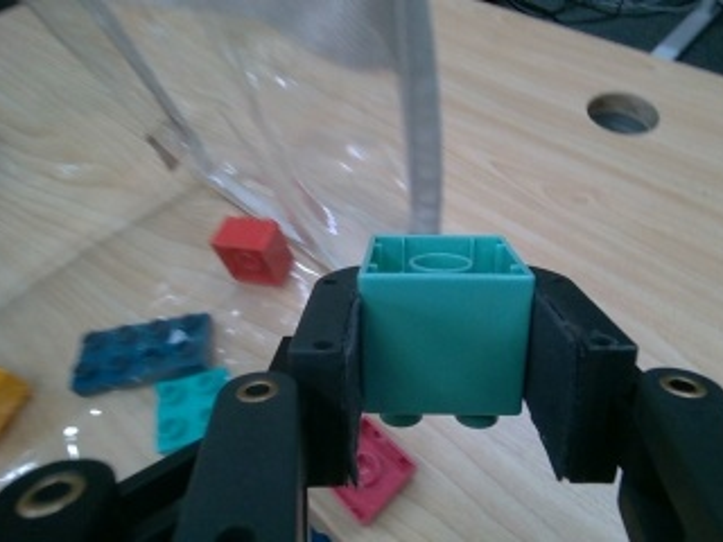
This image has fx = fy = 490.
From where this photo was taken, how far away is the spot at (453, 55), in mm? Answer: Approximately 396 mm.
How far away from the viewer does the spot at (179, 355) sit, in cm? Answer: 24 cm, roughly.
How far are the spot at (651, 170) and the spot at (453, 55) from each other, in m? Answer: I get 0.18 m.
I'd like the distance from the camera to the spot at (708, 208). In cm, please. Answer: Depth: 28 cm.
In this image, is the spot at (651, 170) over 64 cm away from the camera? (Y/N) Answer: N.
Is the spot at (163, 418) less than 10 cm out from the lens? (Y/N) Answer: N.
